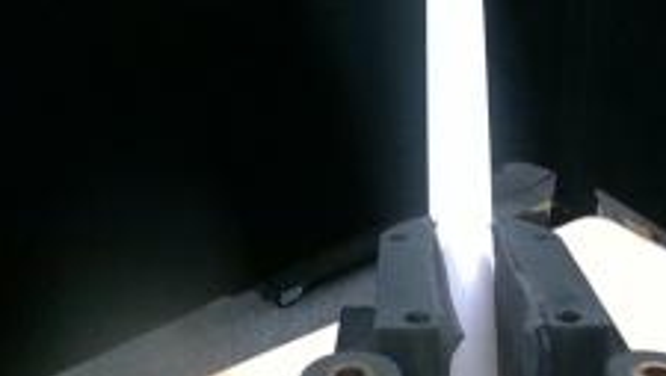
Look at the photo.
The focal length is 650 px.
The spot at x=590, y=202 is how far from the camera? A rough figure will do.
About 172 centimetres from the camera.

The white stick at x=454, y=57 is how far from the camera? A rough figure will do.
About 13 centimetres from the camera.

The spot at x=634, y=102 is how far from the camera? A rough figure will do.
About 144 centimetres from the camera.

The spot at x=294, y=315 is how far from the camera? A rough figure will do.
About 169 centimetres from the camera.

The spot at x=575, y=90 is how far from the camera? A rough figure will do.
About 159 centimetres from the camera.

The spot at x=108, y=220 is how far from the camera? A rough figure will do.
About 124 centimetres from the camera.

